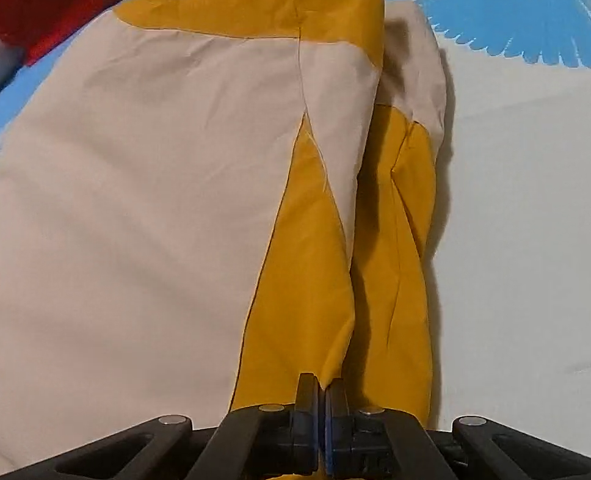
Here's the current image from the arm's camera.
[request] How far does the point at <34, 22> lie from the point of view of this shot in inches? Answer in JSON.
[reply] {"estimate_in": 30}
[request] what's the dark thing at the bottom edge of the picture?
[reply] a black gripper
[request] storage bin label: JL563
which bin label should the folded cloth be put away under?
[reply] it should go in the bin labelled JL563.
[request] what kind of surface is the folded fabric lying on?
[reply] a pale cloth with some blue
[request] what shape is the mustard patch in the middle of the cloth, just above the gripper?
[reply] it's a long, narrow triangle that comes to a point at the top.
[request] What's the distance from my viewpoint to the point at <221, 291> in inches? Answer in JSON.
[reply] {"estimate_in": 7}
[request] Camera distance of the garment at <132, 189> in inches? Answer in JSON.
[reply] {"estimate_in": 9}
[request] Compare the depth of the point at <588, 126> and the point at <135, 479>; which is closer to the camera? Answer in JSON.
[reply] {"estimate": "point at <135, 479>"}
